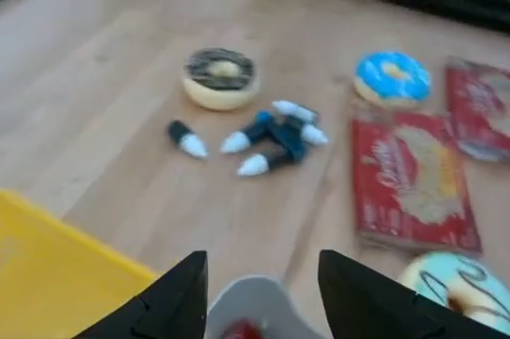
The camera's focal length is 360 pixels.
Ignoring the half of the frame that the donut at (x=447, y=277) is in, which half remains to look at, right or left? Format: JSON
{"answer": "left"}
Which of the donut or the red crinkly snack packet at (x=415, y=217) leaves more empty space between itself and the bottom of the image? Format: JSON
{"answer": "the red crinkly snack packet"}
